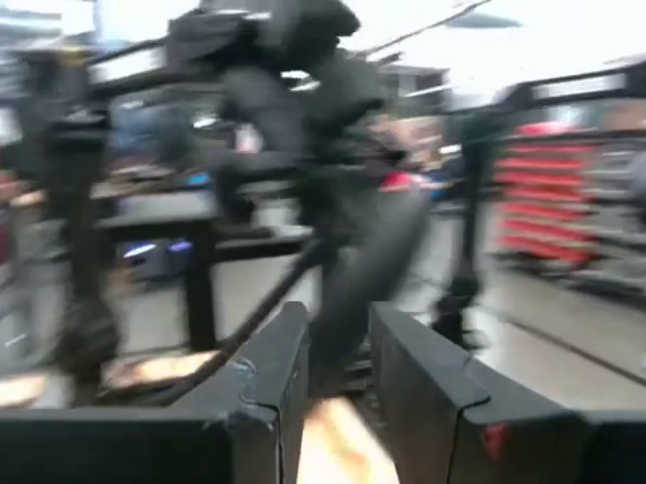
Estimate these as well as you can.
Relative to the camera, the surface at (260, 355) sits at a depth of 74 mm.
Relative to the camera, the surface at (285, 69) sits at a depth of 360 mm.
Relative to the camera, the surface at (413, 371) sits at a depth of 82 mm.
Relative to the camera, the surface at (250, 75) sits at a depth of 370 mm.
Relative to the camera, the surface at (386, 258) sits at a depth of 328 mm.
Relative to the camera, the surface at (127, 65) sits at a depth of 448 mm.
